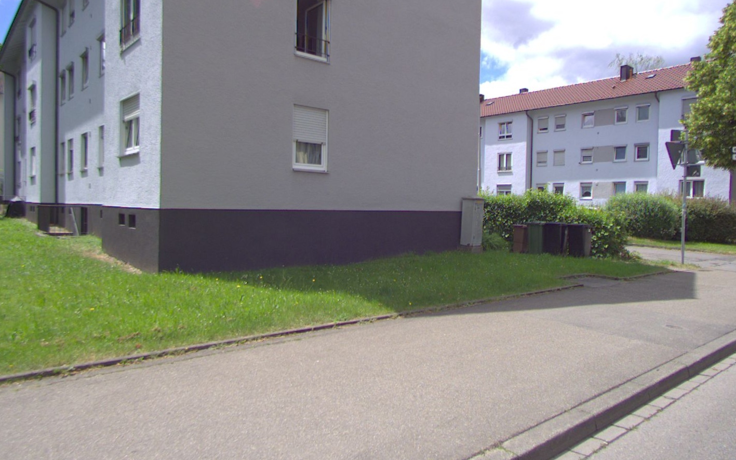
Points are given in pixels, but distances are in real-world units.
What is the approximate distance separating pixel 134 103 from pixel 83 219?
8.37 meters

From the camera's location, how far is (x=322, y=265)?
35.5 ft

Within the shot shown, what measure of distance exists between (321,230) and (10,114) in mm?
29076

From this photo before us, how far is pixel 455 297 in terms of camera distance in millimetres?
7578

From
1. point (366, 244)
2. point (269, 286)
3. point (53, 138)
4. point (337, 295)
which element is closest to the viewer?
point (337, 295)

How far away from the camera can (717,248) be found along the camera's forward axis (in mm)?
19547

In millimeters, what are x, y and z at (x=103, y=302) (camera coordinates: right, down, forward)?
(-3276, 863, 6346)

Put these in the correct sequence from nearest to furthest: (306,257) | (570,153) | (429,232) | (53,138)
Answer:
(306,257)
(429,232)
(53,138)
(570,153)

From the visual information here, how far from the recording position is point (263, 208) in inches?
427

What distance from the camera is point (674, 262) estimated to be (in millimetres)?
14764

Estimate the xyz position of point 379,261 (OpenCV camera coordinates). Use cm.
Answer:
(29, 72, 1228)

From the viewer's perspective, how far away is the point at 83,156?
56.7ft

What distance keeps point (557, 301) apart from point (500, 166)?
125ft

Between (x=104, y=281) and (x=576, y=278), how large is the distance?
28.2 feet

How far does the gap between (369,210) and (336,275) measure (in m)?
3.51

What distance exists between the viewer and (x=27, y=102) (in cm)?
2277

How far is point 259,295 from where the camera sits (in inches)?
280

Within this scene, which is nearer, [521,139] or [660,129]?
[660,129]

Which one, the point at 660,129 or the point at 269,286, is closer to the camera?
the point at 269,286

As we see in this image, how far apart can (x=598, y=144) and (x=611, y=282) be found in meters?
31.6

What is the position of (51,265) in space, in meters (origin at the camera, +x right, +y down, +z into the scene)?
(-5.78, 0.63, 9.33)

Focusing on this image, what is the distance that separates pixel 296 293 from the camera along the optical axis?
723 centimetres

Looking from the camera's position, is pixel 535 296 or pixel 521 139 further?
pixel 521 139
